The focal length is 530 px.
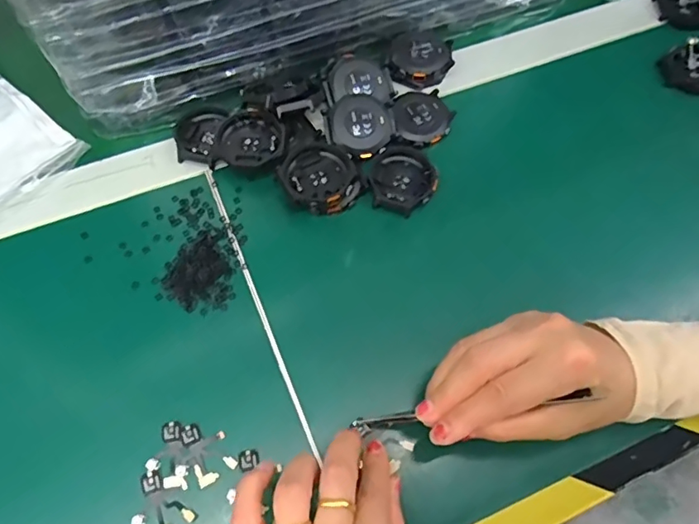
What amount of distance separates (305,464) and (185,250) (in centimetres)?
16.9

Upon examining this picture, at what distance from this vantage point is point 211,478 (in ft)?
0.973

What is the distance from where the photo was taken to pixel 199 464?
0.980 ft

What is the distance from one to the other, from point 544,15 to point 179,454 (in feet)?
1.653

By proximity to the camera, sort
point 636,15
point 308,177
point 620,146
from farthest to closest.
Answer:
point 620,146
point 636,15
point 308,177

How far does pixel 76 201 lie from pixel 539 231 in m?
0.582

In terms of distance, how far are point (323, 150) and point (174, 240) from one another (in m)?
0.123

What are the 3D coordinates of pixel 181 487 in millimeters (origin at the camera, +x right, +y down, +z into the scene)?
(-94, 126, 294)

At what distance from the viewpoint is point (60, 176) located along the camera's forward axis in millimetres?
382

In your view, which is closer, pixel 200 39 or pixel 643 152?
pixel 200 39

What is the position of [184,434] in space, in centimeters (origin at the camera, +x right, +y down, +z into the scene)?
(-9.5, 10.0, 30.5)

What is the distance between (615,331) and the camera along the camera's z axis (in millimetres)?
302

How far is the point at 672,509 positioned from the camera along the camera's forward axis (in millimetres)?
1039

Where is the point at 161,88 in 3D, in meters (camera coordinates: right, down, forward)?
(-0.140, -0.129, 0.394)

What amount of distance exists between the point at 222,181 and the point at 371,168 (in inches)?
4.31

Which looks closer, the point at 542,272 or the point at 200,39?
the point at 200,39

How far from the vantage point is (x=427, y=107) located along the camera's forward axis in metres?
0.411

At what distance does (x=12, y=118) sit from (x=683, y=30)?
0.589m

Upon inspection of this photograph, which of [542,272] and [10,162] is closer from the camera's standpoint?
[10,162]

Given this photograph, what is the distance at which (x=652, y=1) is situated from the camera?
1.603 ft

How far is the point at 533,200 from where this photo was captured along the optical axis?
2.266 feet

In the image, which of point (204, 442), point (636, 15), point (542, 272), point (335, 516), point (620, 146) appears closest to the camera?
point (335, 516)

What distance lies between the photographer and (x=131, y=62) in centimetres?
36.8
